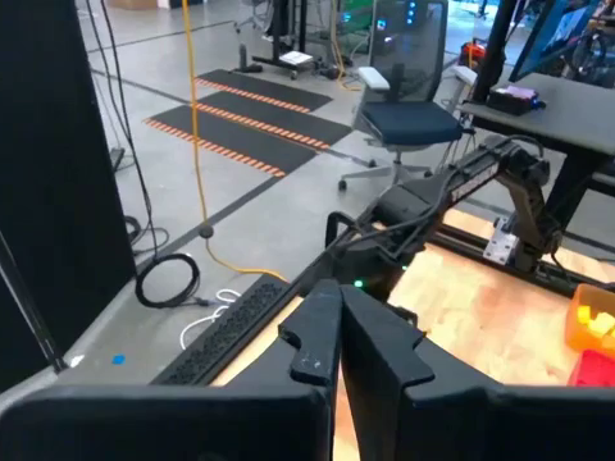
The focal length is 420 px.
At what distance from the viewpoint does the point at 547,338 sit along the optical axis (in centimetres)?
78.8

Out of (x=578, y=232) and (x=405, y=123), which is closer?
(x=405, y=123)

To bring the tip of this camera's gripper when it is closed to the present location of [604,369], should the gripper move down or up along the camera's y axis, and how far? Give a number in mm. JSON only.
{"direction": "down", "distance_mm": 202}

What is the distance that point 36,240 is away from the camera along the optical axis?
1385 mm

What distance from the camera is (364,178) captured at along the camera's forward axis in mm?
3002

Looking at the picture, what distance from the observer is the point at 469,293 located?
34.56 inches

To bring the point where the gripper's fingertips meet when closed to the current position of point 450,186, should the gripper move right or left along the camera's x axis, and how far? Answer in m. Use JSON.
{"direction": "right", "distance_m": 0.178}

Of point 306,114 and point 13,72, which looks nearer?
point 13,72

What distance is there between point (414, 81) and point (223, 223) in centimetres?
150.3

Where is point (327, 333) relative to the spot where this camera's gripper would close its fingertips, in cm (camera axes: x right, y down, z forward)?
(-0.5, -0.1, -3.4)

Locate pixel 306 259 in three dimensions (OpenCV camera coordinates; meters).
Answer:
(-0.004, 0.156, 2.248)

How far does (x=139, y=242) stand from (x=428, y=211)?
2.087m

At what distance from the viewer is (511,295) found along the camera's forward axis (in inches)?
34.68

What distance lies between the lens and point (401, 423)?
0.197 ft

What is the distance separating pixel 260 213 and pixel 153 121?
1.729m

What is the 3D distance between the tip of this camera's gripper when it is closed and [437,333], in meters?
0.737

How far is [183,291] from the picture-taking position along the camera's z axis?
6.310ft

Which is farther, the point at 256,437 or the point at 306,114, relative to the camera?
the point at 306,114

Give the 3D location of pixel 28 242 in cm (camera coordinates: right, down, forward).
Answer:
(-92.7, 4.1, 135.8)

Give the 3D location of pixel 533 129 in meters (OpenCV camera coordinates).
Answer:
(0.677, -0.301, 1.244)

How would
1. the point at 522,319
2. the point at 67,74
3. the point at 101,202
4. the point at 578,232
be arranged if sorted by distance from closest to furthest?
the point at 522,319, the point at 67,74, the point at 101,202, the point at 578,232

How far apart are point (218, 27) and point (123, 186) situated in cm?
440.7

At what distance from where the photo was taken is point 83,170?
151.8cm

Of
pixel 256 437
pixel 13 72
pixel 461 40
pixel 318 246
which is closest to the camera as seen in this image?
pixel 256 437

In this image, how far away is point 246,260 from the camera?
2.224m

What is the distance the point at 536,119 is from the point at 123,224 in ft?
5.406

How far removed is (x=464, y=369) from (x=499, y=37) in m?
1.453
